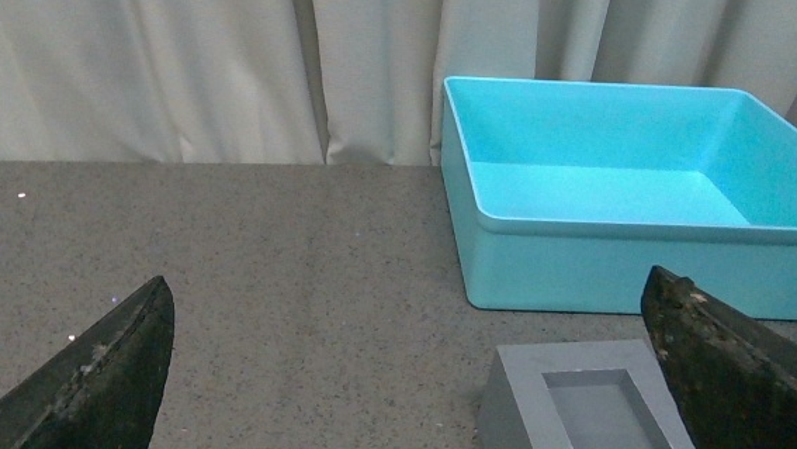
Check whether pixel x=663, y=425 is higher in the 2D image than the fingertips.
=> No.
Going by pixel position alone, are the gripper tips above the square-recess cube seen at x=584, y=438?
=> Yes.
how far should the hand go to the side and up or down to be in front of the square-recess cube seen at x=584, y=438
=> 114 millimeters right and 193 millimeters down, roughly.
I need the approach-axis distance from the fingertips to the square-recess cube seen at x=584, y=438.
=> About 107 millimeters, forward only.
